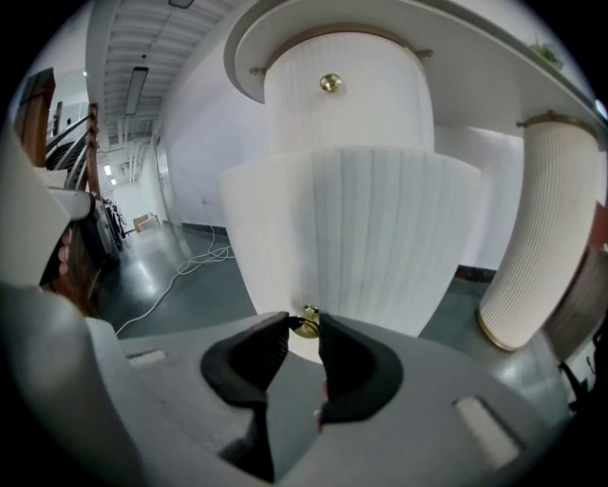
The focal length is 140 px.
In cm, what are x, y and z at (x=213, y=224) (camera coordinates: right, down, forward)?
(-104.0, -21.2, 145.7)

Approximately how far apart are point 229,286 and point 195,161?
1.49 metres

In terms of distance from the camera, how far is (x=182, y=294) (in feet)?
2.12

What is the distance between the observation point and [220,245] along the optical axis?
117.7cm

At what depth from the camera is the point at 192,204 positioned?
1.58 metres

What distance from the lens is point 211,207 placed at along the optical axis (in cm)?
135.7

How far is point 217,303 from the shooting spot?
1.955 ft

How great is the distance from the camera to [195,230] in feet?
5.66

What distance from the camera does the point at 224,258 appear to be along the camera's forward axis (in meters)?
0.96

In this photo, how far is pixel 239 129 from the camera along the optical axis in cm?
82.6

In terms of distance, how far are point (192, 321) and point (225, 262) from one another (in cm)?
46.8

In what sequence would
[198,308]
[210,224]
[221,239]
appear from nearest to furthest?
[198,308] < [221,239] < [210,224]

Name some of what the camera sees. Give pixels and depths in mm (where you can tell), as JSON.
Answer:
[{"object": "drawer", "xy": [351, 238]}, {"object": "brass knob", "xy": [304, 325], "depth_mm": 103}]

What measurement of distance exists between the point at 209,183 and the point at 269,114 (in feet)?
3.04

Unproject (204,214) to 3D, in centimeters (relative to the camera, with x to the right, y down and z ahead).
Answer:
(-119.1, -34.6, 148.4)

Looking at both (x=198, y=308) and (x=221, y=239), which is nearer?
(x=198, y=308)

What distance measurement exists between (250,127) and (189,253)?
3.820ft

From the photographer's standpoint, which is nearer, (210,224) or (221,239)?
(221,239)
